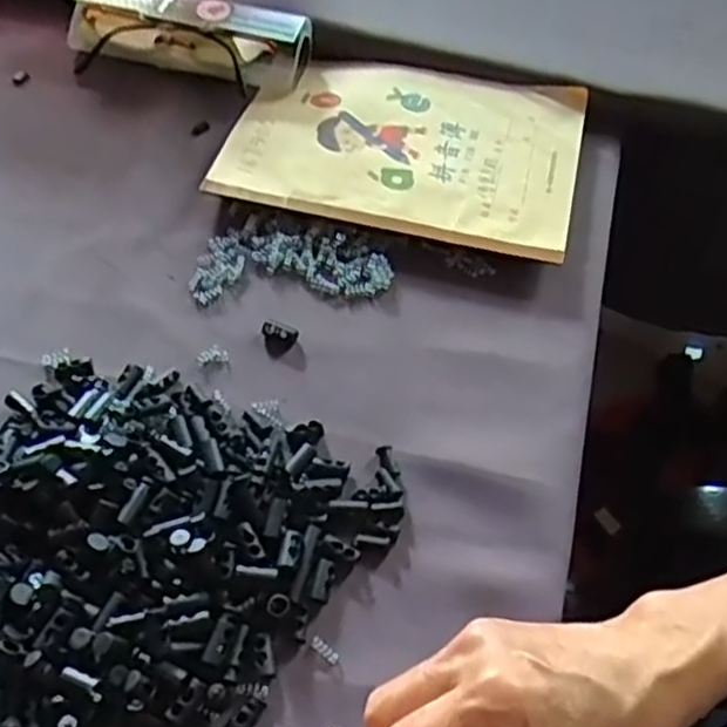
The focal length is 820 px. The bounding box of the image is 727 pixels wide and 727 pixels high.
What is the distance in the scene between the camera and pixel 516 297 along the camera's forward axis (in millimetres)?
459

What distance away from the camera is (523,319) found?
0.450m

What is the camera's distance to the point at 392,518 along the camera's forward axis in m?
0.378

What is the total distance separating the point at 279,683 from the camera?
0.339m

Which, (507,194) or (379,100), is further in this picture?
(379,100)

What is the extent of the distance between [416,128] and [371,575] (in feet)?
0.935

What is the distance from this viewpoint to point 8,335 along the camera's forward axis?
43.3 centimetres

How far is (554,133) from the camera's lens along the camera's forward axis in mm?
511

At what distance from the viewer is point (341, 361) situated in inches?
16.99

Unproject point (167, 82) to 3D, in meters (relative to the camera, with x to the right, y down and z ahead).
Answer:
(-0.127, -0.182, 0.548)

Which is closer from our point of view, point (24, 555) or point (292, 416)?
point (24, 555)

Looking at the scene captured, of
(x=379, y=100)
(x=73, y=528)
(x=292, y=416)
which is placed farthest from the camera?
(x=379, y=100)

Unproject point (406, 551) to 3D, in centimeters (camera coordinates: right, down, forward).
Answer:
(2.0, 8.6, 37.3)

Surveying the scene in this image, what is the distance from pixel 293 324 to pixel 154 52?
9.29 inches

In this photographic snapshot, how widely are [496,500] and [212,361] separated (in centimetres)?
16.2

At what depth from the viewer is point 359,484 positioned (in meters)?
0.391

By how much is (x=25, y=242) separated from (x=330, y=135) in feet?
0.610

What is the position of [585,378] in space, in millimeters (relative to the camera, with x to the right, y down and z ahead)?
(118, 8, 431)

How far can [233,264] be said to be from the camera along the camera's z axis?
46.2 centimetres

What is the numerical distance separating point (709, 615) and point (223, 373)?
254 millimetres

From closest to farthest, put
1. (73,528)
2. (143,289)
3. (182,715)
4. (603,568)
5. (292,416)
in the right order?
(182,715) < (73,528) < (292,416) < (143,289) < (603,568)

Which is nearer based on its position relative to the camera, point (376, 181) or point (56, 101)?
point (376, 181)

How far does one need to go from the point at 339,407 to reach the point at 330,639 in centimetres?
11.6
